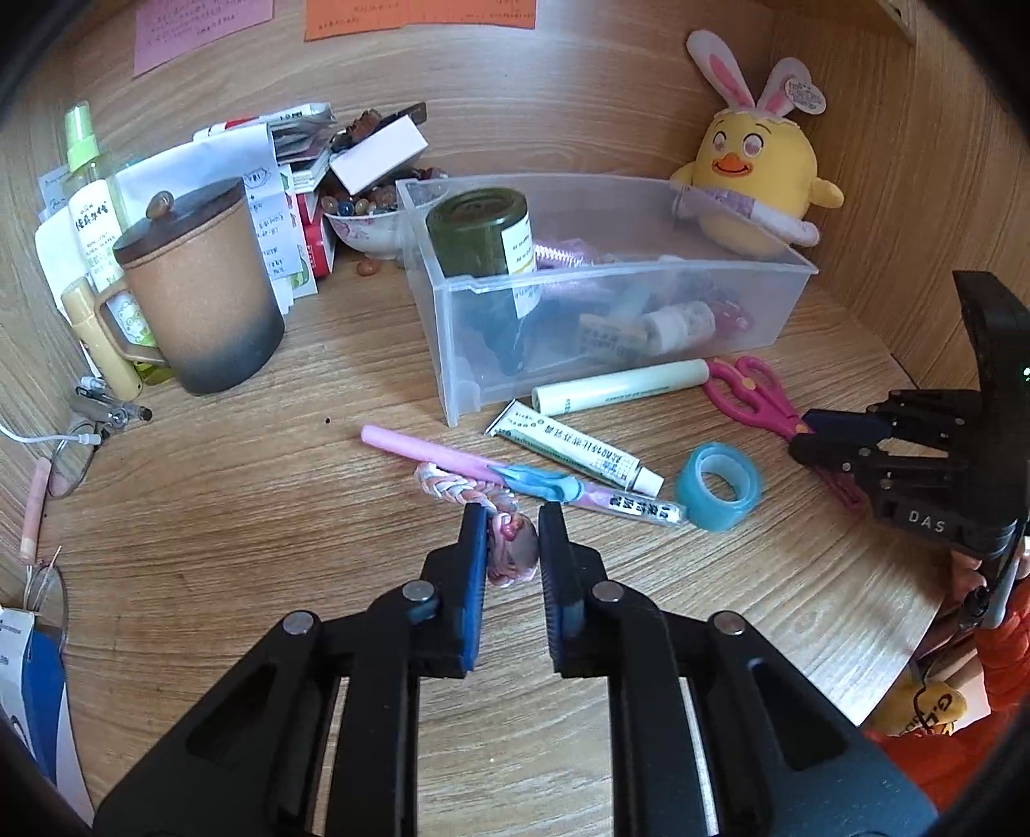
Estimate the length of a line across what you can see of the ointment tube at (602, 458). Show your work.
Actual span: about 8.1 cm
Edges: (498, 416), (662, 482)
Span in the image = sqrt((662 - 498)^2 + (482 - 416)^2) = 177 px
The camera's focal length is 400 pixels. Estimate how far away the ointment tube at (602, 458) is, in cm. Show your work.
Depth = focal length * actual span / span in the image = 400 * 8.1 / 177 = 18.3 cm
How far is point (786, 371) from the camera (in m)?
0.24
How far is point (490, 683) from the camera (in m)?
0.12
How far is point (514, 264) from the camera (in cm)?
14.9
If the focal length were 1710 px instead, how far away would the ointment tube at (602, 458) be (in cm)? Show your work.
Depth = focal length * actual span / span in the image = 1710 * 8.1 / 177 = 78.3 cm
